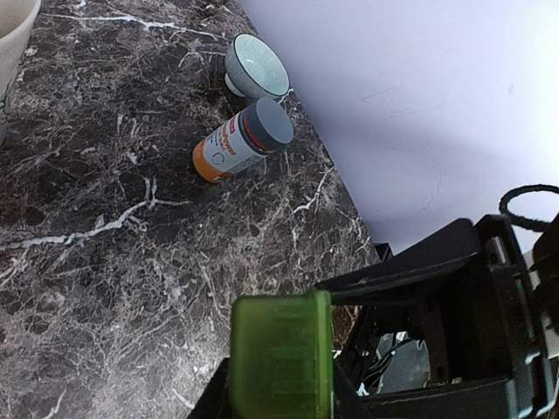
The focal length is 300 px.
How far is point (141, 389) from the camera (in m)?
0.207
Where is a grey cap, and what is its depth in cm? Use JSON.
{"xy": [270, 124], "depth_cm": 26.6}
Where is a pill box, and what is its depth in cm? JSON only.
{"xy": [281, 350], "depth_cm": 6.3}
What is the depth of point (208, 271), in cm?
30.0
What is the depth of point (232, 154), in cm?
28.9
